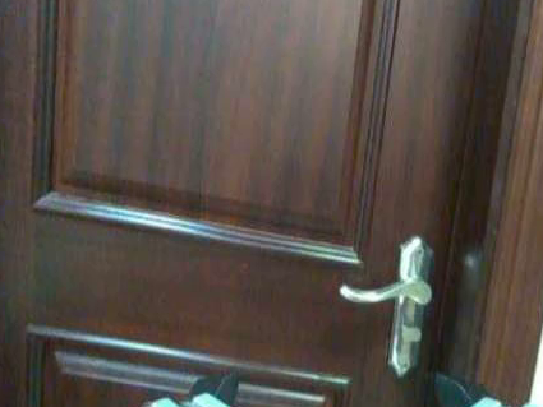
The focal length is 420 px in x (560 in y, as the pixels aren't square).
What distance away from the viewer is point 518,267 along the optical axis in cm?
42.6

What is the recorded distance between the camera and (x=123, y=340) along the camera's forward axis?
22.91 inches

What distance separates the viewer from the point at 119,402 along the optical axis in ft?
1.926

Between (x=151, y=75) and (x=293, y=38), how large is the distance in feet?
0.611

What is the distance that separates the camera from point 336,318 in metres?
0.557

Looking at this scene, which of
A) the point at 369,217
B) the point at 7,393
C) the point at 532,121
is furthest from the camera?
the point at 7,393

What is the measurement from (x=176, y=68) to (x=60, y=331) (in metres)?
0.310

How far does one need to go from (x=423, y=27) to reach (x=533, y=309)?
0.970 feet

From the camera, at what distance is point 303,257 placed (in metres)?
0.557

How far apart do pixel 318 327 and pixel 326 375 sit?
53 mm

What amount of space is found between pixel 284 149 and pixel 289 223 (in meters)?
0.074

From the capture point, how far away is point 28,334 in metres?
0.592

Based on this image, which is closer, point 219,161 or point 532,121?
point 532,121

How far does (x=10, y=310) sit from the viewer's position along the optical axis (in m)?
0.592

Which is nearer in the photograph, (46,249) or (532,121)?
(532,121)

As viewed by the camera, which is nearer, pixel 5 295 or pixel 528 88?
pixel 528 88

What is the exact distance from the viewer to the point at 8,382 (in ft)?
1.961

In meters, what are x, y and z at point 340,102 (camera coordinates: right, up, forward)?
(0.092, 0.098, 0.547)

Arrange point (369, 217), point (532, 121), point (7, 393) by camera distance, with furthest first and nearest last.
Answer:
point (7, 393) → point (369, 217) → point (532, 121)

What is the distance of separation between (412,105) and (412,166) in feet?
0.197

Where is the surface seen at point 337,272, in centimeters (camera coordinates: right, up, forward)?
(9.2, -7.1, 55.4)

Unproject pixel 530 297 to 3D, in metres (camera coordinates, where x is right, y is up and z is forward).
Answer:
(0.286, -0.077, 0.422)

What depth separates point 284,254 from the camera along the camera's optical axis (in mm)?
559
